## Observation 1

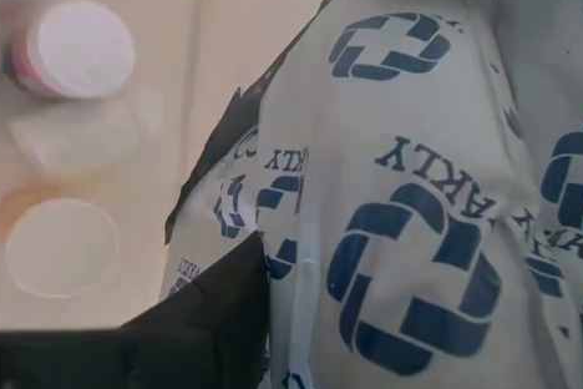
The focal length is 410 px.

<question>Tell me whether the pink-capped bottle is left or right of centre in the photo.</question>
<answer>Left</answer>
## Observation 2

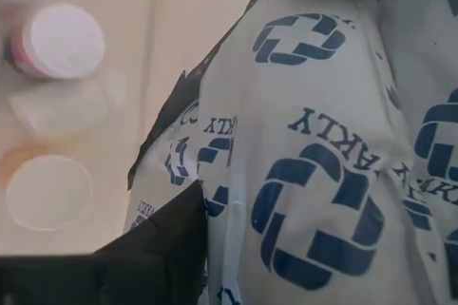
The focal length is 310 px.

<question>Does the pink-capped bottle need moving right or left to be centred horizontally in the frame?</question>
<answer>Right</answer>
